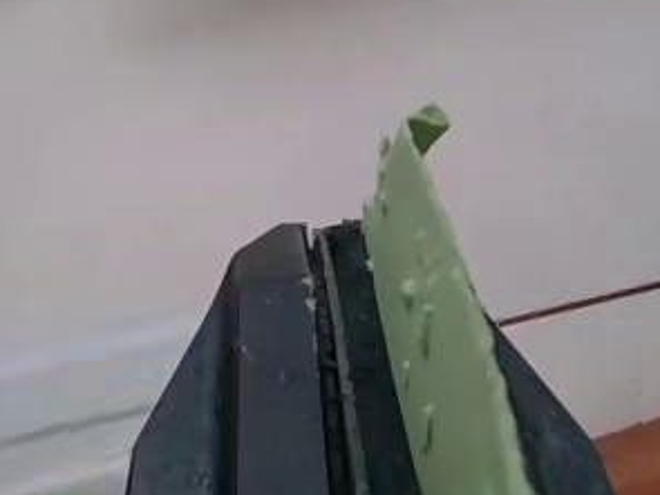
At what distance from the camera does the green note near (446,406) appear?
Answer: around 65 mm
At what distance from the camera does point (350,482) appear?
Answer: around 63 mm
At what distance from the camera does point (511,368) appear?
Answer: around 71 mm
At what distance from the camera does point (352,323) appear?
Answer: around 76 mm
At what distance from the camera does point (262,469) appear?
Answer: around 63 mm
